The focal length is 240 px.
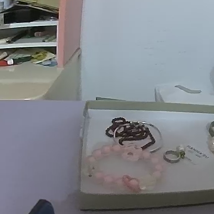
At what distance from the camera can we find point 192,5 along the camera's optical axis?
2.447ft

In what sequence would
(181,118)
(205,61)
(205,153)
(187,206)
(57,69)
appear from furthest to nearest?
(205,61)
(57,69)
(181,118)
(205,153)
(187,206)

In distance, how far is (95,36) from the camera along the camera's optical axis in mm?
826

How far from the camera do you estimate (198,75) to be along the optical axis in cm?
85.8

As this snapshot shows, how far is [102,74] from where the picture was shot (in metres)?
0.889

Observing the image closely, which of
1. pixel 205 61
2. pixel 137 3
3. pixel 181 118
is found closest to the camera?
pixel 181 118

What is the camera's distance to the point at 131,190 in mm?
227

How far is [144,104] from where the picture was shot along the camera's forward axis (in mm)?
375

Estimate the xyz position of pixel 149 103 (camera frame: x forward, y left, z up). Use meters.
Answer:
(0.375, -0.067, 0.006)

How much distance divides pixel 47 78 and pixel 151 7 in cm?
45.3

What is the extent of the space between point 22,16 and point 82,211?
1.843 feet

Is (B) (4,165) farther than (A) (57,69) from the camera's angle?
No

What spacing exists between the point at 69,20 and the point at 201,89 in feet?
1.864

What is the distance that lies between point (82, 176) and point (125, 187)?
0.157 feet

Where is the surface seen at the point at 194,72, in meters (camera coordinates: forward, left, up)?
(0.857, -0.330, 0.137)

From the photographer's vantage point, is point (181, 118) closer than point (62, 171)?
No

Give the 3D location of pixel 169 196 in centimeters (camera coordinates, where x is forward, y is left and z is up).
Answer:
(20.6, -5.7, -8.5)

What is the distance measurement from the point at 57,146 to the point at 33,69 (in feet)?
1.195

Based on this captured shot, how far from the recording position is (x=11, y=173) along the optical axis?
0.254 m

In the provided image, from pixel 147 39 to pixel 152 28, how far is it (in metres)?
0.043

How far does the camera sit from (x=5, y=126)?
341 mm

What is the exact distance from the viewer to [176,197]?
20.7 cm

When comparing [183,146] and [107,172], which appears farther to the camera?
[183,146]
